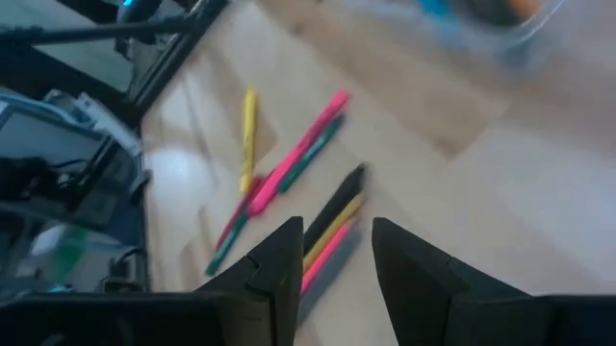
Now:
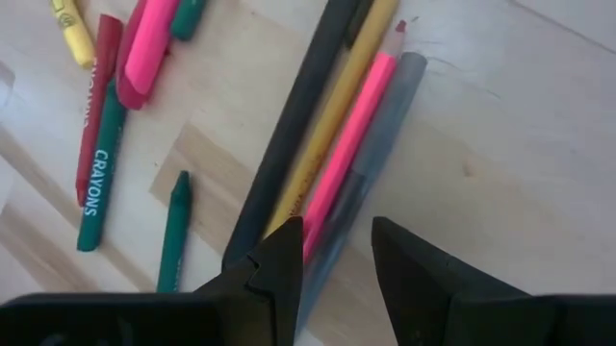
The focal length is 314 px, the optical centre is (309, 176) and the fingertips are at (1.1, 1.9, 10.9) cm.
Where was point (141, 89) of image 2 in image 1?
[258, 207]
